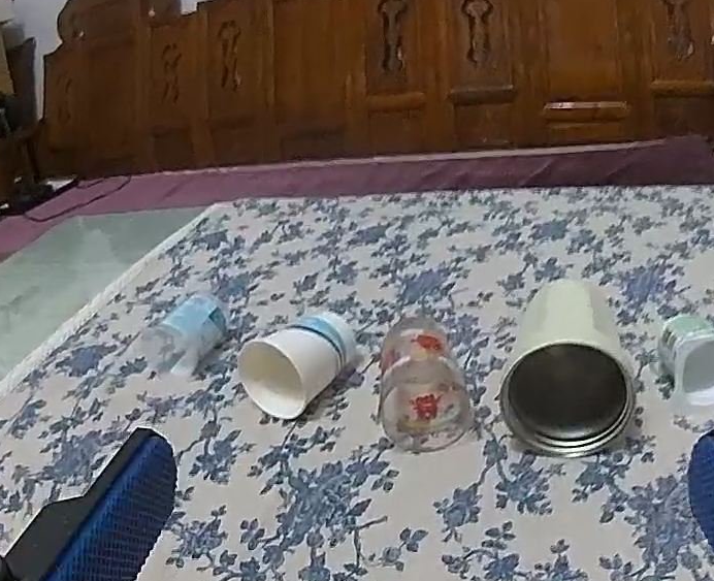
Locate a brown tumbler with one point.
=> I can't spot any brown tumbler.
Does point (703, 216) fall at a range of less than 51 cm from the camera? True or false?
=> false
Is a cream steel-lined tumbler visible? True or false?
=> true
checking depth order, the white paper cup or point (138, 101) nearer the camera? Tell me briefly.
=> The white paper cup is the nearer one.
